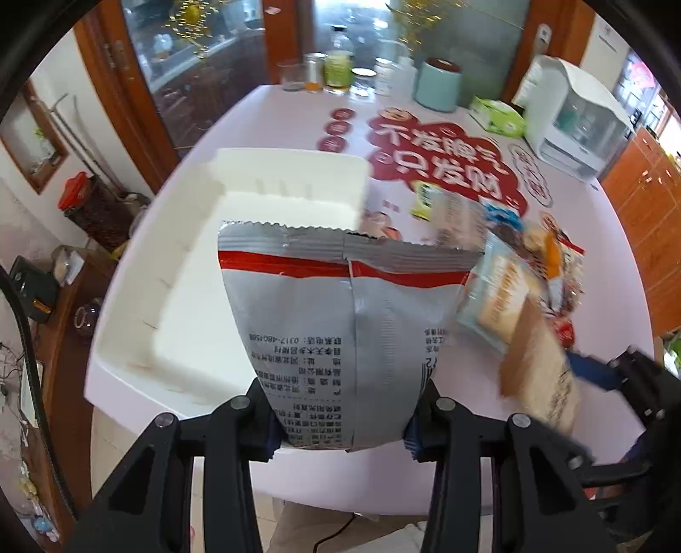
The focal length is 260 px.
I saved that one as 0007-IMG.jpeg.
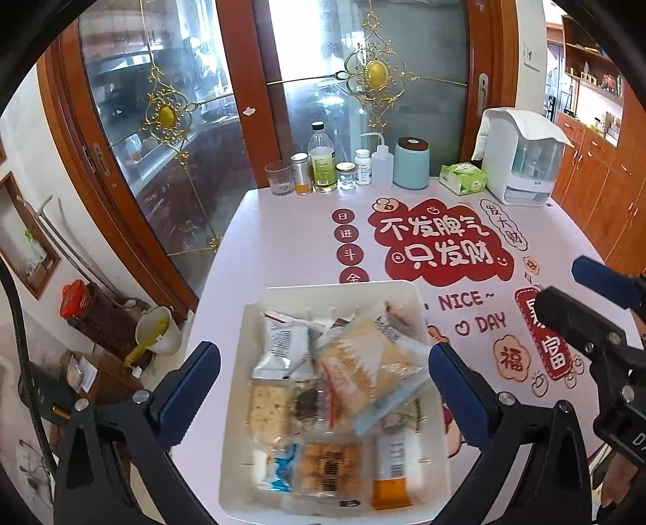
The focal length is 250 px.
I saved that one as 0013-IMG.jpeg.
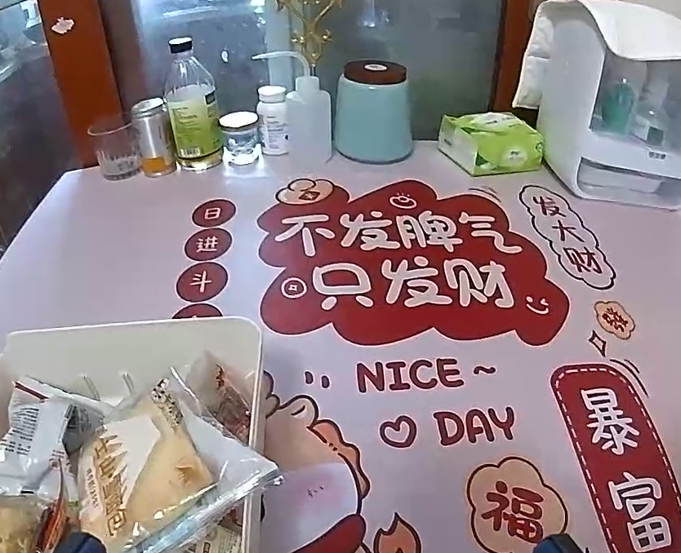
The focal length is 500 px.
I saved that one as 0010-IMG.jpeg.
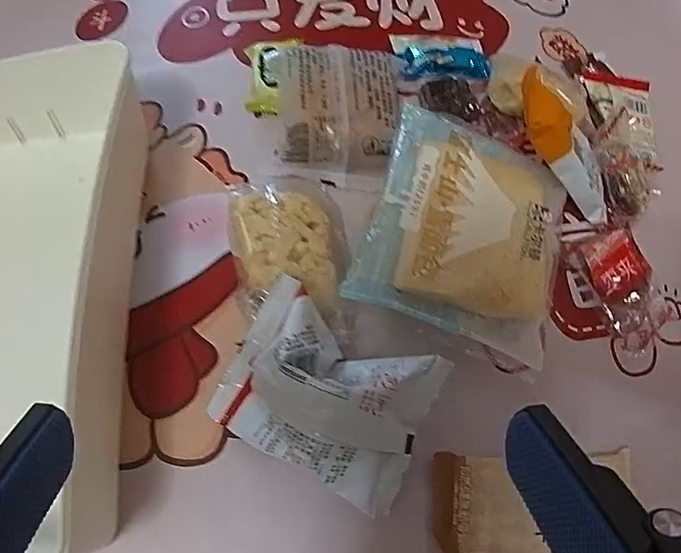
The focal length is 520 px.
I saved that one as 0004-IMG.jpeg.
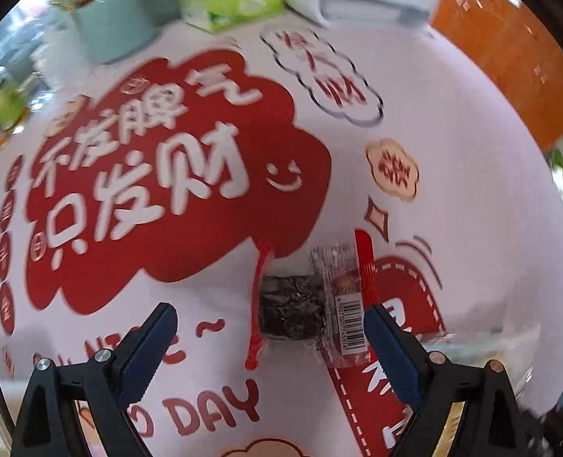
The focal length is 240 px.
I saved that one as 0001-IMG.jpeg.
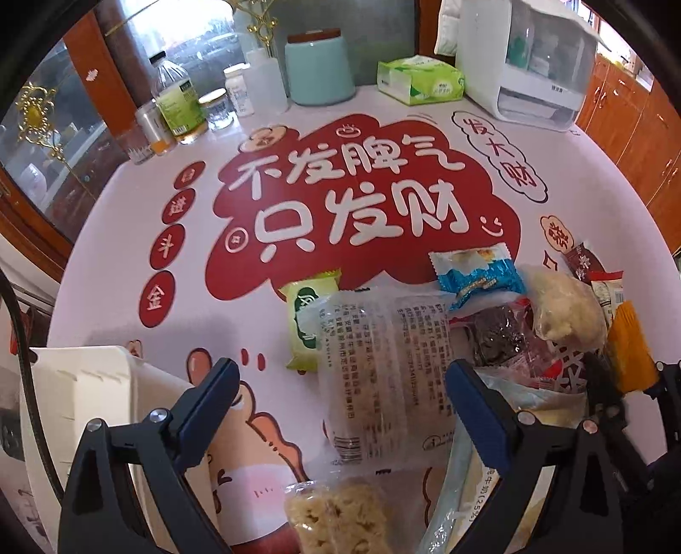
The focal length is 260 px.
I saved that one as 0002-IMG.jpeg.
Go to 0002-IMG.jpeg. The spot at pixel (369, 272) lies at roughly 209 millimeters from the camera.
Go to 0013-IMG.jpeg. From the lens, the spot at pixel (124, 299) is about 1105 millimeters away.
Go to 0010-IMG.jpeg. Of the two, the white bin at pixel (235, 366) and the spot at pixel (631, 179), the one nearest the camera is the white bin at pixel (235, 366).
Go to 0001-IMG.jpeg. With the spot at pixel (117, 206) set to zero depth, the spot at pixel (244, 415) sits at -41 millimeters.
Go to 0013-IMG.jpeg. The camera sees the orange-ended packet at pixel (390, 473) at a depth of 221 millimeters.
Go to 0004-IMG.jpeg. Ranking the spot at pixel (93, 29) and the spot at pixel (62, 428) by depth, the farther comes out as the spot at pixel (93, 29).
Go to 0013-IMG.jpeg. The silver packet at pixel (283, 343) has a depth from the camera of 324 millimeters.
